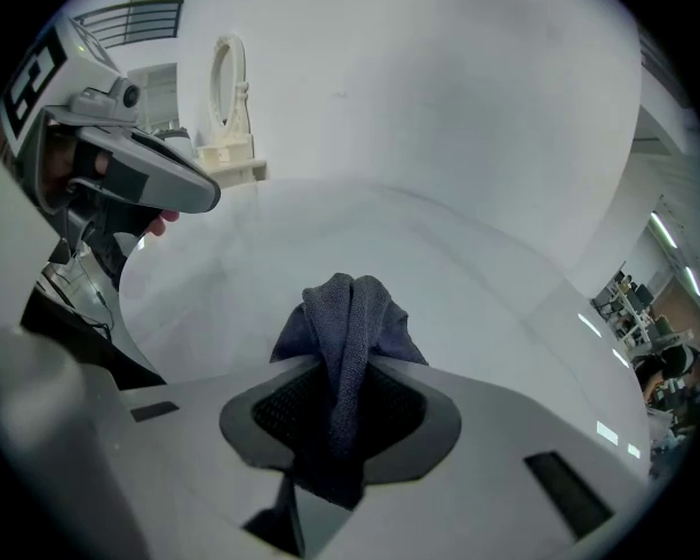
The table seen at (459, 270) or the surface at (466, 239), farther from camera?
the surface at (466, 239)
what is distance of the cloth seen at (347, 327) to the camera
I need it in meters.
0.105 m
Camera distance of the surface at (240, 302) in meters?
0.146 m
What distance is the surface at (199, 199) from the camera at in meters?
0.087 m
